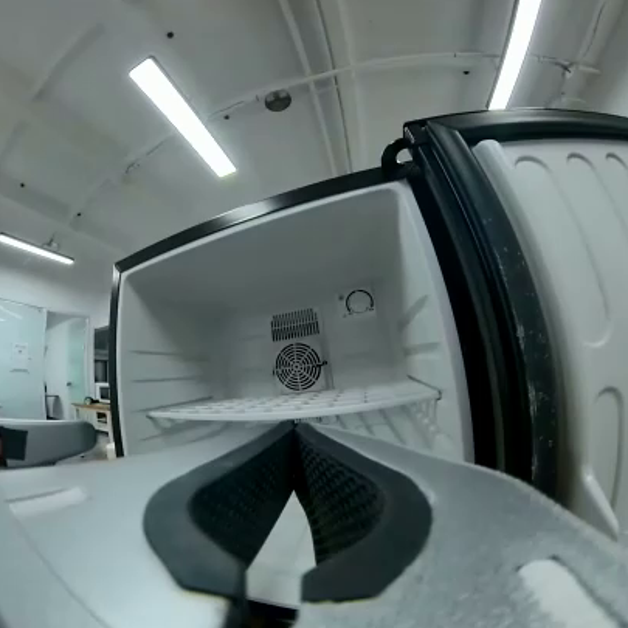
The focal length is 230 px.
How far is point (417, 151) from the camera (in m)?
0.15
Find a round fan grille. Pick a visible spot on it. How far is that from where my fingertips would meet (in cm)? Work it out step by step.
Where the fingertips would meet: at (280, 419), depth ≈ 10.7 cm
Round fan grille: at (300, 366), depth ≈ 39.0 cm
Forward = object depth − fingertip depth = 39.0 − 10.7 = 28.3 cm
Right of the fingertips ≈ 1.6 cm
Down from the fingertips ≈ 4.5 cm
Straight-line distance = √(forward² + right² + down²) = √(28.3² + 1.6² + 4.5²) = 28.7 cm
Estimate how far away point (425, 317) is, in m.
0.20
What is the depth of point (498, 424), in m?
0.11
